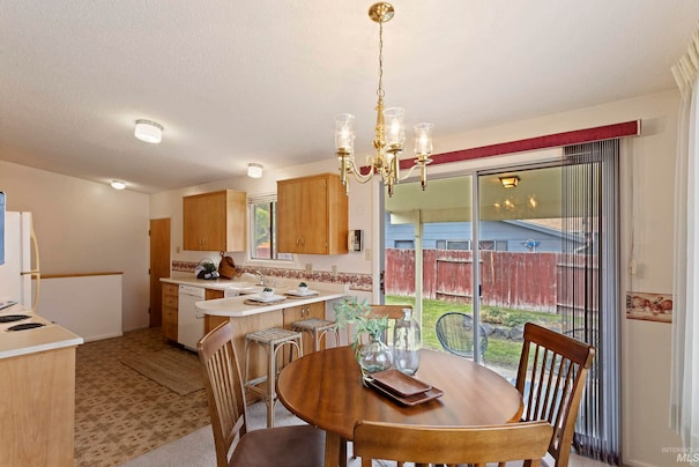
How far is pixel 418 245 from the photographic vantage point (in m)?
3.41

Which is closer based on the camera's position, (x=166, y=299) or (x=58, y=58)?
(x=58, y=58)

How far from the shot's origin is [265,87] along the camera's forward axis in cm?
243

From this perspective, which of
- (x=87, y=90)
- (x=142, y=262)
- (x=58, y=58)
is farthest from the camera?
(x=142, y=262)

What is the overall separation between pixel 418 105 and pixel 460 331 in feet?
6.38

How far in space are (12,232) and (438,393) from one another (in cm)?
424

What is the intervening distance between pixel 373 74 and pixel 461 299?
200 cm

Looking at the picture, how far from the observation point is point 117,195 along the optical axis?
611 centimetres

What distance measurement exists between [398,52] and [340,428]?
1.84m

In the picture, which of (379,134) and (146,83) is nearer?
(379,134)

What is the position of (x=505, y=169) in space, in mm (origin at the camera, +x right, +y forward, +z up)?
(1256, 2831, 517)

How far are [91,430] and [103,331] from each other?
3.09m

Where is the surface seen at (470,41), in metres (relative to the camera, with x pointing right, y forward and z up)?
(0.63, 1.81, 1.00)

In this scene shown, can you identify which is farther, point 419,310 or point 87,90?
point 419,310

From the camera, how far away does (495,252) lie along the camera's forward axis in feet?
9.58

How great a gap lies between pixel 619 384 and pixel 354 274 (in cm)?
227

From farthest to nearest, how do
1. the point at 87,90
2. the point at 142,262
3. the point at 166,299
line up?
the point at 142,262
the point at 166,299
the point at 87,90

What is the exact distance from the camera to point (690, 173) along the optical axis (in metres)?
1.66

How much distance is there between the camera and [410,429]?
827mm

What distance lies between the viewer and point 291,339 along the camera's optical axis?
2.86 metres

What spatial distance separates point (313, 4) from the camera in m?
1.62

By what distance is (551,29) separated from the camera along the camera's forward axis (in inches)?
66.5

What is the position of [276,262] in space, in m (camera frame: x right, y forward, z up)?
(-0.93, 4.52, -0.38)
